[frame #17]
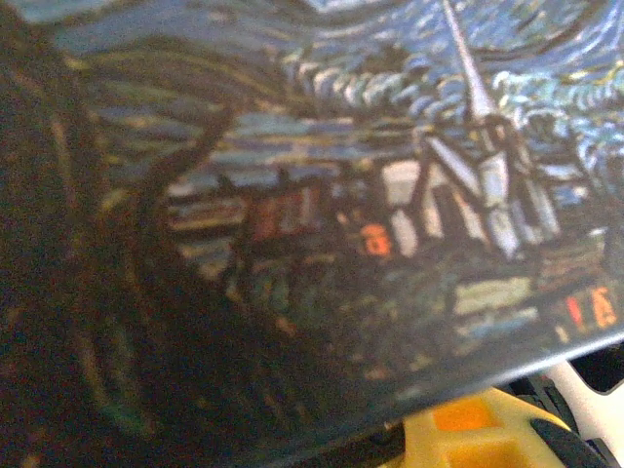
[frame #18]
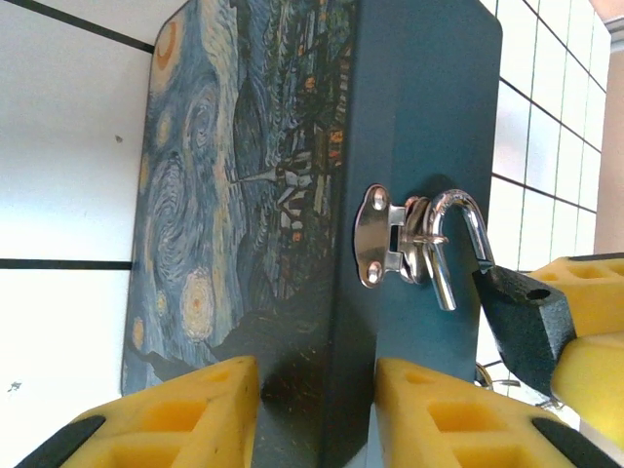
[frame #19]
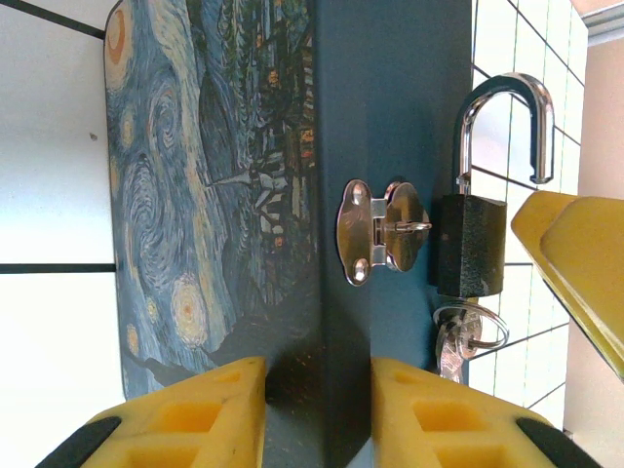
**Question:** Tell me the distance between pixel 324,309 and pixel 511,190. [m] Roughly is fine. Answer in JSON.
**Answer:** {"result_m": 0.46}

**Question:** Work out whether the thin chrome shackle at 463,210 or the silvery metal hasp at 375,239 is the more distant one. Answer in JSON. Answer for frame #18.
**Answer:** {"result": "thin chrome shackle"}

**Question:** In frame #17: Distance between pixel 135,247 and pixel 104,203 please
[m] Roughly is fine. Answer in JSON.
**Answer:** {"result_m": 0.01}

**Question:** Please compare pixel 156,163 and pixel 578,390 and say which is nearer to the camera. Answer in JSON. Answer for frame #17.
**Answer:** {"result": "pixel 156,163"}

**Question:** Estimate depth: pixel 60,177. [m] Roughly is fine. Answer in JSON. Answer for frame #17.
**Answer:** {"result_m": 0.06}

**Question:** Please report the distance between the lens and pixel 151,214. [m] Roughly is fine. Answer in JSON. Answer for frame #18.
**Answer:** {"result_m": 0.16}

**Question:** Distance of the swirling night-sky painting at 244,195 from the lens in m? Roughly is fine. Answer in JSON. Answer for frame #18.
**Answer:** {"result_m": 0.11}

